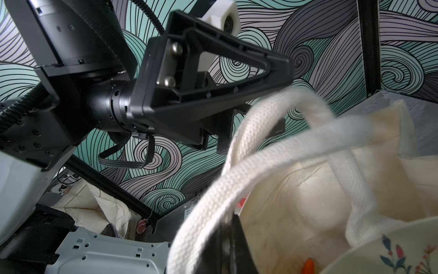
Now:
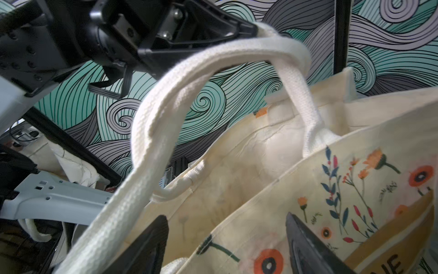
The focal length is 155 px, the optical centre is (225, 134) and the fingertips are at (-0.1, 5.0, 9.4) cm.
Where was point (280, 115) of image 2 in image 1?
[315, 158]
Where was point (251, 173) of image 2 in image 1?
[287, 221]
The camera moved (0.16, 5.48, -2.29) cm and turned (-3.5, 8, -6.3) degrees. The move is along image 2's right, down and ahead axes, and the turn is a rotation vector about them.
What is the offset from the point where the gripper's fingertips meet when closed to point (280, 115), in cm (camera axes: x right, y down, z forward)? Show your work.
Same point in image 1: (315, 158)
Lens distortion: small
Without the rotation = (315, 158) rotated by (3.5, -8, 6.3) degrees = (285, 155)
Parallax in y = 155 - 115 = 40 px
Pixels from centre = 155 - 134 = 21 px
Depth = (focal length * move down - pixels from centre * move ahead) / parallax = (155 * 5.48 - 21 * (-2.29)) / 40 = (849.4 - (-48.09)) / 40 = 897.49 / 40 = 22.4 cm
Right of the camera = (x - centre x) * depth / focal length = (280 - 225) * 22.4 / 155 = 7.9 cm
Down from the camera = (y - centre y) * depth / focal length = (115 - 134) * 22.4 / 155 = -2.7 cm
From the fingertips = (right, down, depth) - fingertips = (7.9, -2.7, 22.4) - (-0.1, 5.0, 9.4) = (8.0, -7.7, 13.0) cm
If I closed now, would that point be between the fingertips? no
